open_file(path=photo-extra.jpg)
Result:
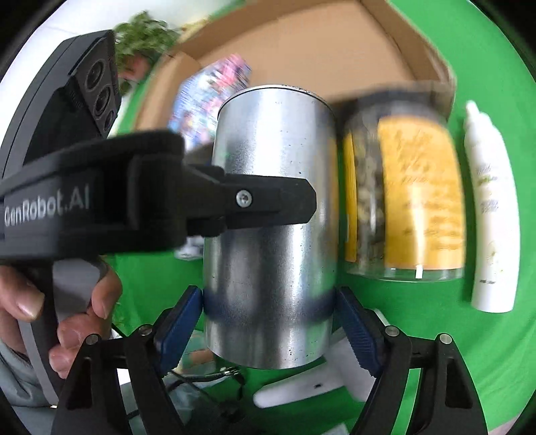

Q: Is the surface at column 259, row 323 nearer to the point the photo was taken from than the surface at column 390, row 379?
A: No
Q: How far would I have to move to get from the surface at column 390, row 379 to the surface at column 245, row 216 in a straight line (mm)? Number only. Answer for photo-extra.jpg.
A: 75
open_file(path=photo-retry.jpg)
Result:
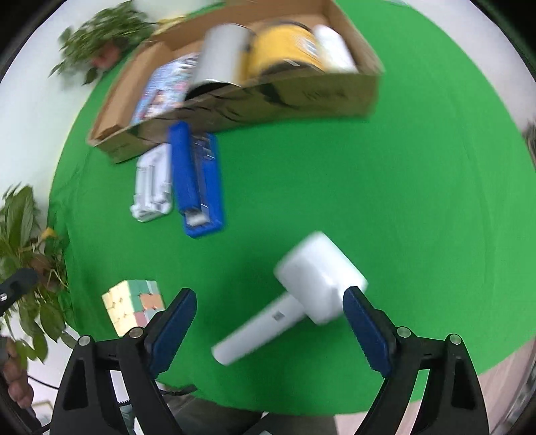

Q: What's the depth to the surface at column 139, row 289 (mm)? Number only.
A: 194
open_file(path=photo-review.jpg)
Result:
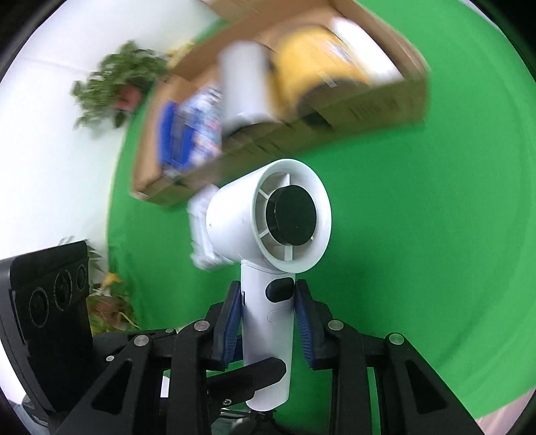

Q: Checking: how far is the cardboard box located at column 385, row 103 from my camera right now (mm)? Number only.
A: 118
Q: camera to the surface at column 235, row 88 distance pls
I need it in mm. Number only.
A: 162
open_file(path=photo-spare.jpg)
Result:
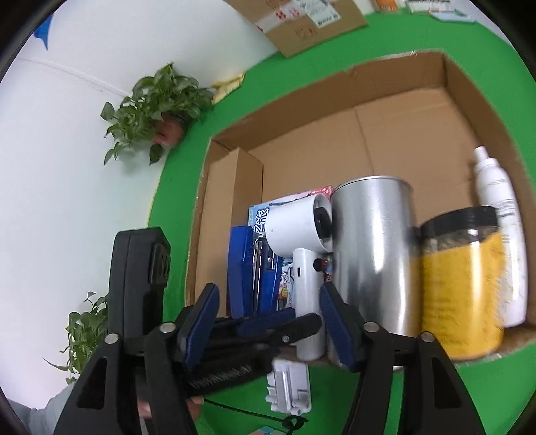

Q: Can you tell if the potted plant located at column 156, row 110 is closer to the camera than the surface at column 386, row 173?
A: No
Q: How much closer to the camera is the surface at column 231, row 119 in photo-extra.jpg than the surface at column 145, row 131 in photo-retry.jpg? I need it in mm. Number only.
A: 113
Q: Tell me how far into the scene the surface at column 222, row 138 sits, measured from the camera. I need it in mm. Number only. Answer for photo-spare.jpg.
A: 396
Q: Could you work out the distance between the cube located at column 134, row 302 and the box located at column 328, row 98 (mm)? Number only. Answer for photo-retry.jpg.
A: 292
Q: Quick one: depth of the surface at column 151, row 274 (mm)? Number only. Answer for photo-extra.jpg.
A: 342
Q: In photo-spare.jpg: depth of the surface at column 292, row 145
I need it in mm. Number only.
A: 339
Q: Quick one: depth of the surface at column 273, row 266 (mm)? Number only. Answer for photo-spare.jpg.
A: 249
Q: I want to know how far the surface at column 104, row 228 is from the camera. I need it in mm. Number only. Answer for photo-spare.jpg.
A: 680
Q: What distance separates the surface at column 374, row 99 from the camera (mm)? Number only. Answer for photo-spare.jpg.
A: 250
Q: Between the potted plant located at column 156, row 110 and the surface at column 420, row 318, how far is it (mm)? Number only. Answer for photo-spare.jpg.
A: 947
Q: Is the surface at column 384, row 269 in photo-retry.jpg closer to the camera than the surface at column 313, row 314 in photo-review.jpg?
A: No
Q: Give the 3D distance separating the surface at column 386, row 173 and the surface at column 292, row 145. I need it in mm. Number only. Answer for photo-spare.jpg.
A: 175
